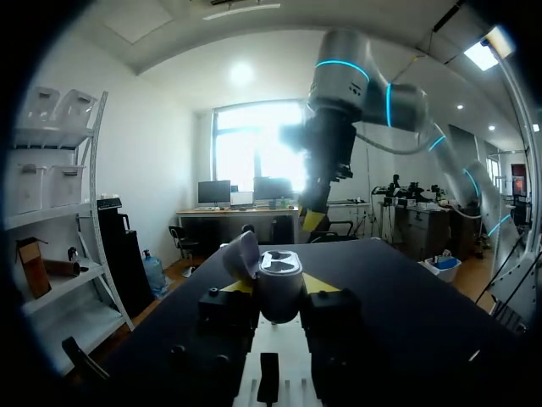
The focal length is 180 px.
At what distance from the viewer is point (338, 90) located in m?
0.202

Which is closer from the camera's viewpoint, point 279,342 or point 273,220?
point 279,342

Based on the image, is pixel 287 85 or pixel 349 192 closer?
pixel 287 85

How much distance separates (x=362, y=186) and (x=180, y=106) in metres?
3.345

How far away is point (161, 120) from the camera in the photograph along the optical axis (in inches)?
73.00

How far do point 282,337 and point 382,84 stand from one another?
1.446 ft

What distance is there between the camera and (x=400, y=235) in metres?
1.884

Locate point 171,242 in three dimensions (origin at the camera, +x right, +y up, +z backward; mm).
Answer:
(-1524, -501, -2162)

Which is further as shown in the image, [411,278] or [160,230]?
[160,230]

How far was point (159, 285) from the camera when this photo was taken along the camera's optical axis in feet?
4.453

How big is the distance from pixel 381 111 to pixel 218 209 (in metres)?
2.372

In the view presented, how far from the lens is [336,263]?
50.0 cm

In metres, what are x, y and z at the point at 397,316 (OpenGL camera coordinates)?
(0.211, -0.194, -0.221)

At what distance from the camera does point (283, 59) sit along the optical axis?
1.627 metres

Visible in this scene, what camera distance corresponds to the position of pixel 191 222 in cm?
257.0

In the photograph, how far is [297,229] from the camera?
7.565 ft

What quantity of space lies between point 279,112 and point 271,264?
3133mm
